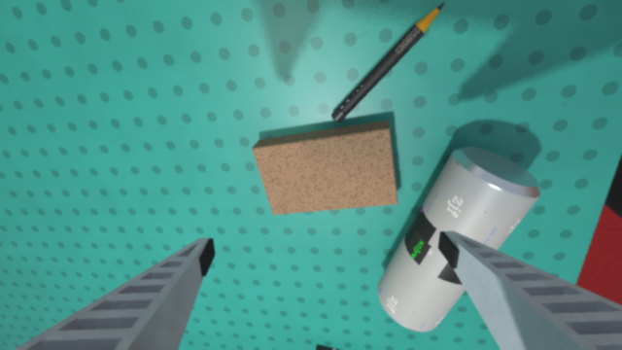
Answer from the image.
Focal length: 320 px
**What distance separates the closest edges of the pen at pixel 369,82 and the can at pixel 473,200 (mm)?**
64 mm

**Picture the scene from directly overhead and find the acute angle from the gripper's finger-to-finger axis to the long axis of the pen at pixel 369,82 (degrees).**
50 deg

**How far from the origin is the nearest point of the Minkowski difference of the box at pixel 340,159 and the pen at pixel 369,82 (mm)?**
5 mm

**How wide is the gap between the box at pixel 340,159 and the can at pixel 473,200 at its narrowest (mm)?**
15 mm

